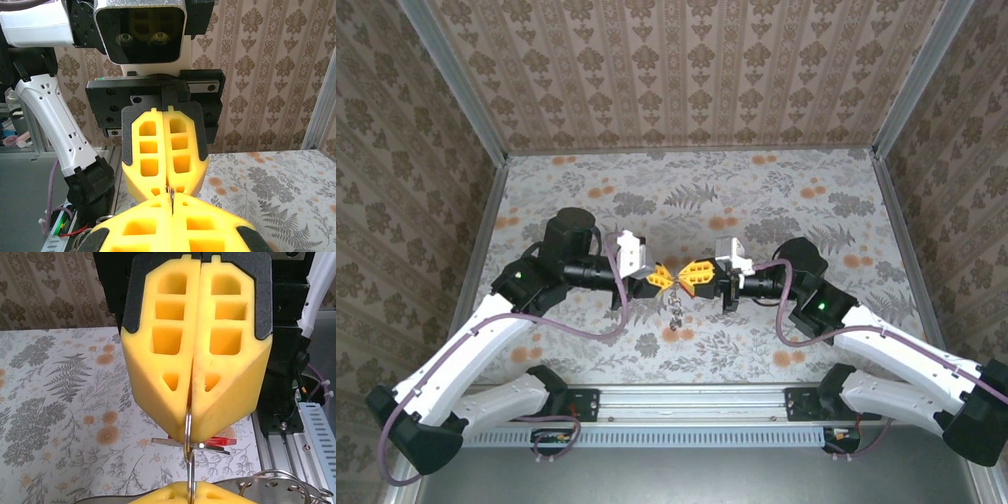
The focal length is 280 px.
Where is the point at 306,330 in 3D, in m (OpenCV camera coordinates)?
(0.204, -0.070, 0.397)

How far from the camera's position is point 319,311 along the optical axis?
723mm

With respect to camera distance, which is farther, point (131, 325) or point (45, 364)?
point (45, 364)

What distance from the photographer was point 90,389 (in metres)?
0.576

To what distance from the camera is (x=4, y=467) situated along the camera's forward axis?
45.7 cm

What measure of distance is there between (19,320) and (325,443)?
845 mm

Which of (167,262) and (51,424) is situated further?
(51,424)

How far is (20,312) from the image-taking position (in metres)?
0.812

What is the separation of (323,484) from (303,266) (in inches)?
14.52

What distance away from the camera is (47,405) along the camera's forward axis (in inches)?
21.75

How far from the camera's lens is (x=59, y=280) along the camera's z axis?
2.417 ft

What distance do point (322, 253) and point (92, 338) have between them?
0.531 metres

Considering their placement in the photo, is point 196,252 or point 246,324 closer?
point 246,324

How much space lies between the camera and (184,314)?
3.68 inches

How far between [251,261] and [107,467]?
406 mm

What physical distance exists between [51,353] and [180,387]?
26.16 inches

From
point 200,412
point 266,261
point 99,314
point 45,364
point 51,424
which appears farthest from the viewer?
point 99,314

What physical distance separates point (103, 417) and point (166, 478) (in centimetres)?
17.4

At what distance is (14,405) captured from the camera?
562mm

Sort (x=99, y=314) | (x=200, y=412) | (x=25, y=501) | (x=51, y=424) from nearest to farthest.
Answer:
(x=200, y=412), (x=25, y=501), (x=51, y=424), (x=99, y=314)

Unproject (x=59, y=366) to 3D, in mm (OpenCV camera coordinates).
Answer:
(-246, -26, 640)

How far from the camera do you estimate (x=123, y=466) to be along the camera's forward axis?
1.433ft

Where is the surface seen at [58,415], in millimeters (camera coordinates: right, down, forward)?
(-209, 72, 531)
